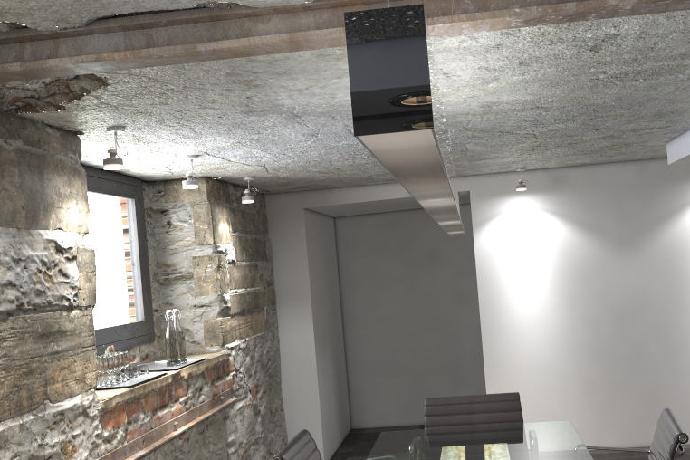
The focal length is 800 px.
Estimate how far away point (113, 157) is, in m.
3.162
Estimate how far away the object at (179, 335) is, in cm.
437.1
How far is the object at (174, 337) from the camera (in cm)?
427.8
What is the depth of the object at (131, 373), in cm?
387.5
